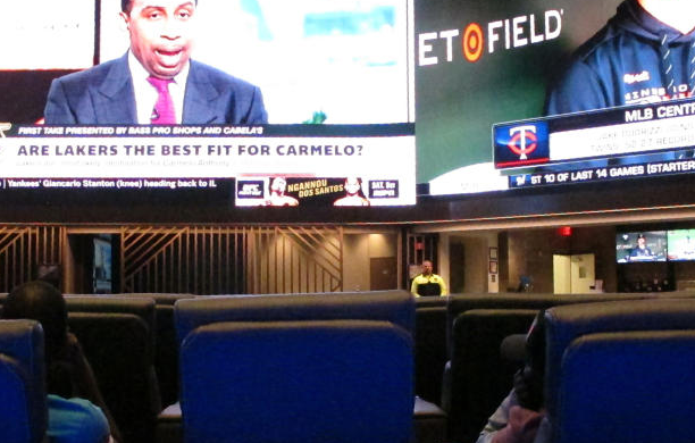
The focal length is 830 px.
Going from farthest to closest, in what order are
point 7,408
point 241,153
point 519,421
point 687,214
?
point 241,153, point 687,214, point 519,421, point 7,408

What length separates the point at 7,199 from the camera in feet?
34.0

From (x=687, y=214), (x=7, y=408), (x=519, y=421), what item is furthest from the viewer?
(x=687, y=214)

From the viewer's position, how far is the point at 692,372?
1592 millimetres

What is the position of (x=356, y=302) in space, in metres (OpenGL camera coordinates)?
(0.02, -0.16, -1.63)

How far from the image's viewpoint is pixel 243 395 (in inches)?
63.5

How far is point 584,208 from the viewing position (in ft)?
31.0

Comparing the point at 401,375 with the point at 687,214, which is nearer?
the point at 401,375

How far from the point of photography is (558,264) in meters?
12.4

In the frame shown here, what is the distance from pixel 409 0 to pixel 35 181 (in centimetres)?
536

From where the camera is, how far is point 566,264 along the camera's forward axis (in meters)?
12.3

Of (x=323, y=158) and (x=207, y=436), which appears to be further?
(x=323, y=158)

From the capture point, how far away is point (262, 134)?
10.6m

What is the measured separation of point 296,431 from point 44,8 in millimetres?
10274

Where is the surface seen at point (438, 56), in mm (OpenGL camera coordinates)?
(1201, 2172, -10965)

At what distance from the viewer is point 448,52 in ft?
35.9

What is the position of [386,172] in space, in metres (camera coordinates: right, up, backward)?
(0.50, 0.63, -10.67)

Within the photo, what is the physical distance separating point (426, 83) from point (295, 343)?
969 cm

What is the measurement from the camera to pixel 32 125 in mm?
10462

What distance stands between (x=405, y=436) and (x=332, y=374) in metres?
0.21

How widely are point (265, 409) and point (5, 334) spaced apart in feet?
1.66

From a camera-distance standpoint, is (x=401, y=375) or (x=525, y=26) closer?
(x=401, y=375)

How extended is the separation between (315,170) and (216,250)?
5.60 ft
